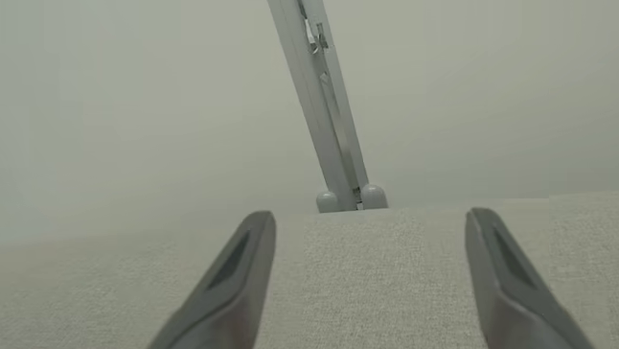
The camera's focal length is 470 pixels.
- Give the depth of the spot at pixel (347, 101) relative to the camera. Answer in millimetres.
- Approximately 707 mm.
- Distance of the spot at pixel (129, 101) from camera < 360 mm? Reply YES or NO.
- NO.
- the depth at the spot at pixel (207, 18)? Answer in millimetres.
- Approximately 712 mm.
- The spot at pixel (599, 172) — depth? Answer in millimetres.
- Approximately 621 mm.
